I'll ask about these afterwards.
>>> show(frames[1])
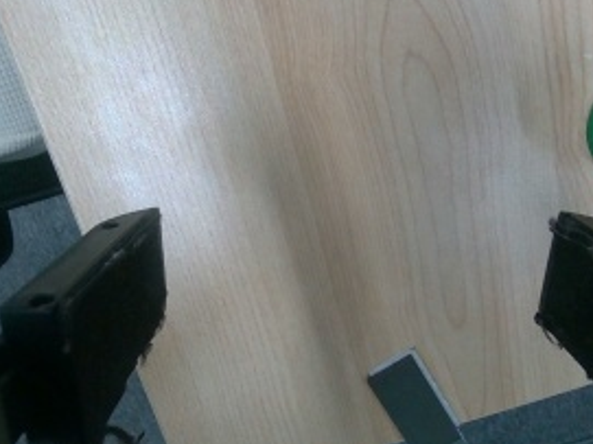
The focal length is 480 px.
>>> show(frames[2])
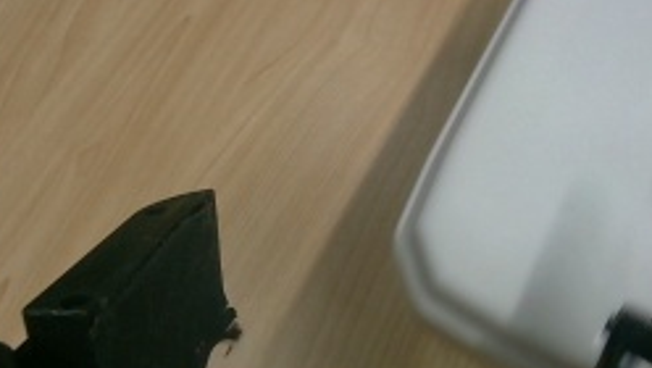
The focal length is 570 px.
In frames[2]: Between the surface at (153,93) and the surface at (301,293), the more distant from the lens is the surface at (153,93).
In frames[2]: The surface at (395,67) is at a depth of 324 millimeters.
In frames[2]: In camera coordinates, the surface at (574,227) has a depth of 133 millimeters.
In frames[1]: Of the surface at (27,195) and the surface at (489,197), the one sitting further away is the surface at (27,195).
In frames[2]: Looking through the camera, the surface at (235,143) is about 324 millimeters away.
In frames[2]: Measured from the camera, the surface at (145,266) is 78 millimeters away.
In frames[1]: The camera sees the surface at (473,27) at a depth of 158 millimeters.
